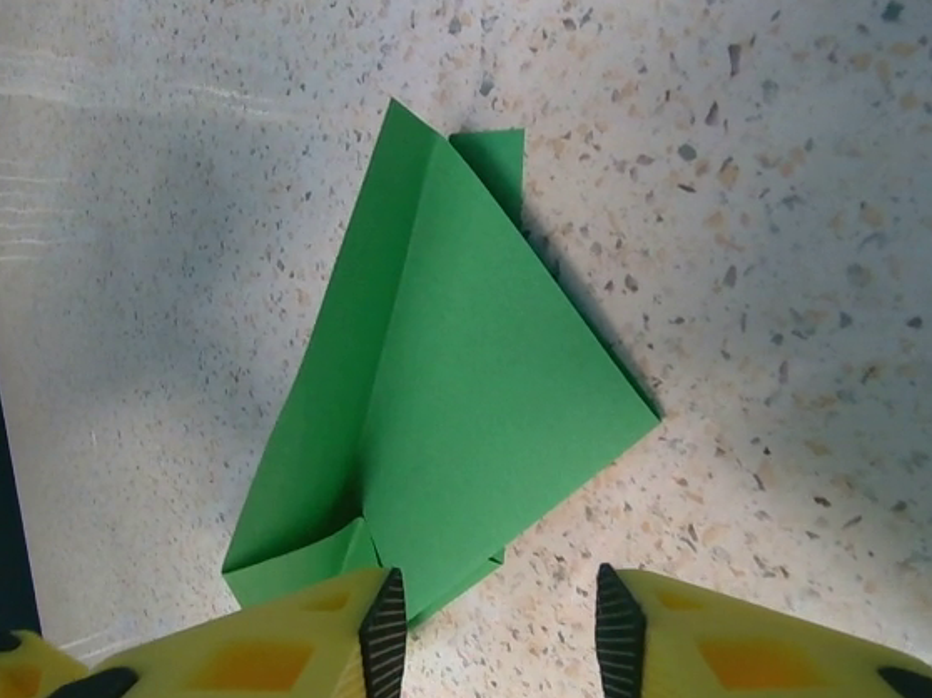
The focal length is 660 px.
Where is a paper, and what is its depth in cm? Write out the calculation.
Location: (458, 399)
Endpoints: (310, 342), (619, 455)
Apparent span = √((619 - 310)² + (455 - 342)²) = 329 px
Real span ≈ 6.9 cm
Distance from the camera = focal length × real span / apparent span = 660 × 6.9 / 329 = 13.8 cm
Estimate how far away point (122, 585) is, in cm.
40.6
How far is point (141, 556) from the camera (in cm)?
36.7
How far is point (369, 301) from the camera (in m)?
0.150
